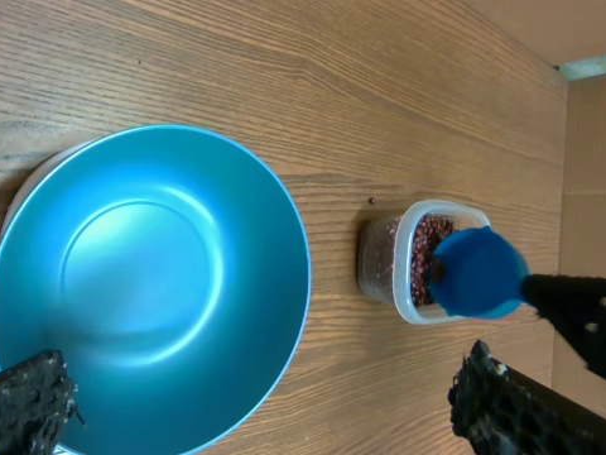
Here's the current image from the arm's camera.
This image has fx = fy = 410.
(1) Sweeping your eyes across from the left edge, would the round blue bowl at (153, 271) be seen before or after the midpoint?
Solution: Before
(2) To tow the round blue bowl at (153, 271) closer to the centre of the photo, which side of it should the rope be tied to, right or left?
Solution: Right
